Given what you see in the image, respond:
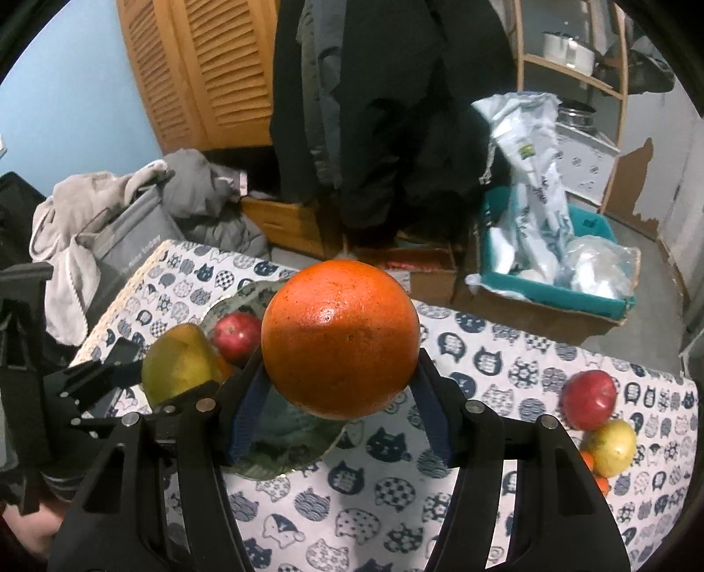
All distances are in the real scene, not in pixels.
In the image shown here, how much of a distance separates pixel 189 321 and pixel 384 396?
40.8 centimetres

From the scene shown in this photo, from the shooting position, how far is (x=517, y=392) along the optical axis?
0.815ft

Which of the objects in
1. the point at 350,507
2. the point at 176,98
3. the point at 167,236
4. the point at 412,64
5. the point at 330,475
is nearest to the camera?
the point at 350,507

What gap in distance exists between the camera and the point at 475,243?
488 millimetres

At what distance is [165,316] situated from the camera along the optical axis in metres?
0.409

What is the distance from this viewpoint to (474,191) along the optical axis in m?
0.473

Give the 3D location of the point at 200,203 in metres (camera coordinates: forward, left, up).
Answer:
(0.717, 0.420, 0.243)

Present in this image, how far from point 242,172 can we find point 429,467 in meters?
1.017

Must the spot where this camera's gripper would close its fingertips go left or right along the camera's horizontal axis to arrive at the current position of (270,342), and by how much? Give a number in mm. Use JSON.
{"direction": "left", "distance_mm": 27}

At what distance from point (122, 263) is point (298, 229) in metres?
0.555

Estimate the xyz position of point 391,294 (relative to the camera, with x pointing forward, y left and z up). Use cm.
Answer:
(9.7, -1.9, -0.3)

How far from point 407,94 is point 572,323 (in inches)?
20.18

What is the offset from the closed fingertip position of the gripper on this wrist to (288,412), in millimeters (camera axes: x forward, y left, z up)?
(155, 60, -110)

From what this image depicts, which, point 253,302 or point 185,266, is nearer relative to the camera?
point 253,302

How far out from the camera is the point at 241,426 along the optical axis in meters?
0.074

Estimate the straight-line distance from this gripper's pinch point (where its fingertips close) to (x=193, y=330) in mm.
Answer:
123

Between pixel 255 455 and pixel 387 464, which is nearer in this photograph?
pixel 387 464

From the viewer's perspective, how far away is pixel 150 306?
42.5 cm

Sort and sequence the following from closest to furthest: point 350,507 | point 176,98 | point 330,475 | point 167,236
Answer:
point 350,507 < point 330,475 < point 167,236 < point 176,98

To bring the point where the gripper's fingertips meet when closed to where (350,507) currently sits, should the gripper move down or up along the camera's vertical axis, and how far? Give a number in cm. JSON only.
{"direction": "down", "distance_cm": 17.4}

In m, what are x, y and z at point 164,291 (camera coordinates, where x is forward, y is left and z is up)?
(0.436, 0.330, -0.013)

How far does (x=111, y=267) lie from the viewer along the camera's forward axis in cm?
43.3

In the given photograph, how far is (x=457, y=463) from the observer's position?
0.060 metres

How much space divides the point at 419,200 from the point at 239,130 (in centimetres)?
54.9

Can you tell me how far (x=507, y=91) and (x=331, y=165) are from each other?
1.421 feet

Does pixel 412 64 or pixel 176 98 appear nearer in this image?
pixel 412 64

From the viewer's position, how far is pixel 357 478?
214 mm
